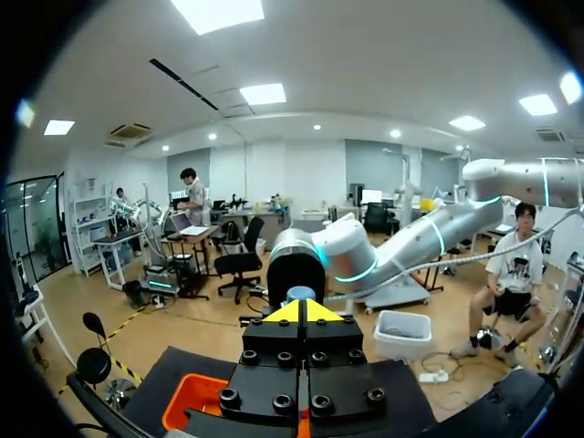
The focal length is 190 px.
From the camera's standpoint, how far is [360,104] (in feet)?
8.729

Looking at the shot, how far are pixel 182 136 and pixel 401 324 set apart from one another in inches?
187.80

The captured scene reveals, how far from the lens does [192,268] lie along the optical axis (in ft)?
7.785

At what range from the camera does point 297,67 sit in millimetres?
1670

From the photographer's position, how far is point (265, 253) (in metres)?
3.593

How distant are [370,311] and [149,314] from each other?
7.758 ft

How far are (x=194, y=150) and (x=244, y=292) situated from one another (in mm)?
4676

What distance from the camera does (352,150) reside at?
4.726m

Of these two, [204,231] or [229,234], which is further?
[229,234]

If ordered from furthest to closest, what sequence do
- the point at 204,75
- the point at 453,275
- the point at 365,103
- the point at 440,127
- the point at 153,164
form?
1. the point at 153,164
2. the point at 440,127
3. the point at 365,103
4. the point at 453,275
5. the point at 204,75

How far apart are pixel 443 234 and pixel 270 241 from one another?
344.7 centimetres

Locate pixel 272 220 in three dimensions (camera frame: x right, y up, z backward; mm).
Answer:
(-526, 136, -3552)

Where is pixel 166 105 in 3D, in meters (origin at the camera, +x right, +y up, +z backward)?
(-2.007, 1.830, -1.929)

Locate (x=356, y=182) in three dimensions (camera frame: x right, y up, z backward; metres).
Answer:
(1.462, 1.184, -4.888)

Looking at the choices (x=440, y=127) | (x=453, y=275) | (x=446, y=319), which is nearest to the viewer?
(x=446, y=319)

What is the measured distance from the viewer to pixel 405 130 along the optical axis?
3398 millimetres

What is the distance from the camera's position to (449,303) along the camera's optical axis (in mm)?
1621

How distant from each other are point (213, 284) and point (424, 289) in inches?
103.65

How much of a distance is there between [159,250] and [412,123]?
487.0cm

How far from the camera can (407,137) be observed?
12.639 feet

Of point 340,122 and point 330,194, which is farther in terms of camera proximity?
point 330,194

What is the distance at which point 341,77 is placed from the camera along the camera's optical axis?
1851 mm

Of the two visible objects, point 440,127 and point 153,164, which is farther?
point 153,164
